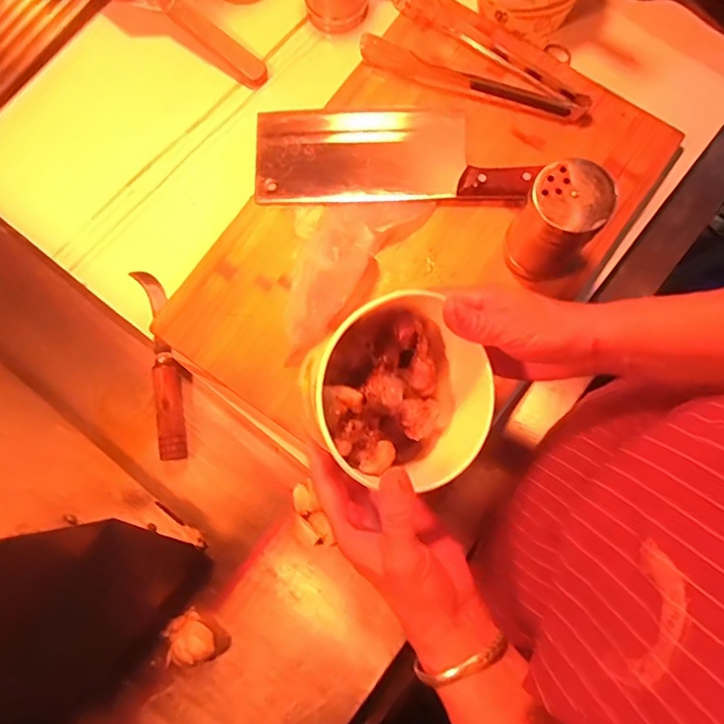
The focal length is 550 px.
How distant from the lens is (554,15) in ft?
1.739

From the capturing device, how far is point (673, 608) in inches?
8.83

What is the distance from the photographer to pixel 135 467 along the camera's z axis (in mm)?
535

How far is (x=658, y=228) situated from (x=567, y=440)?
0.279 m

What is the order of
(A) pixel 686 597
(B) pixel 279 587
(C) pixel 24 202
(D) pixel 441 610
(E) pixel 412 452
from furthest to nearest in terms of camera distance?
(C) pixel 24 202 > (B) pixel 279 587 > (E) pixel 412 452 > (D) pixel 441 610 > (A) pixel 686 597

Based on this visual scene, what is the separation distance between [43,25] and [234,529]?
56.9 cm

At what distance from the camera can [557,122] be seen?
526 millimetres

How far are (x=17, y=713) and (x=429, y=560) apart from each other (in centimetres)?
34.1

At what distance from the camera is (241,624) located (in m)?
0.482

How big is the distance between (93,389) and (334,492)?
0.317 meters

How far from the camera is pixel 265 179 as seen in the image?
1.722 feet

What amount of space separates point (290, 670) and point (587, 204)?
1.480 feet

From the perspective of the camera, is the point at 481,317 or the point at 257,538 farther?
the point at 257,538

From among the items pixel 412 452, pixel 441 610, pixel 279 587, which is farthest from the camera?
pixel 279 587

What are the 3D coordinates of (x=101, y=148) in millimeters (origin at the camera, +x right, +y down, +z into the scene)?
(-267, -219, 559)

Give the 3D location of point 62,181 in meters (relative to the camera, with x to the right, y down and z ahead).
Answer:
(-0.303, -0.183, 0.552)

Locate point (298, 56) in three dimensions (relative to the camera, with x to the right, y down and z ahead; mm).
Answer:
(-67, -321, 573)

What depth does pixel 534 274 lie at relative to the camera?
0.489 metres

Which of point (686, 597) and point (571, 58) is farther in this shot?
point (571, 58)

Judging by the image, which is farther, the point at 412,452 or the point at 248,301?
the point at 248,301

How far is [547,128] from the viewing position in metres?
0.528

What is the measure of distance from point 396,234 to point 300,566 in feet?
1.046

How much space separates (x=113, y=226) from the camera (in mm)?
547
